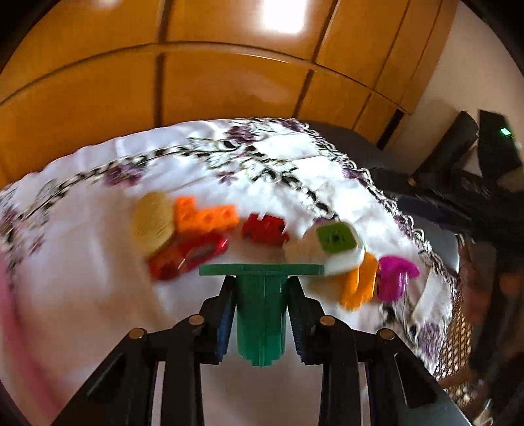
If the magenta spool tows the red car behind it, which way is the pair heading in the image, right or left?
right
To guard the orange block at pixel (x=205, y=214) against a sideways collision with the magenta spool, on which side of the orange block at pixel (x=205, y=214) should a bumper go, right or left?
right
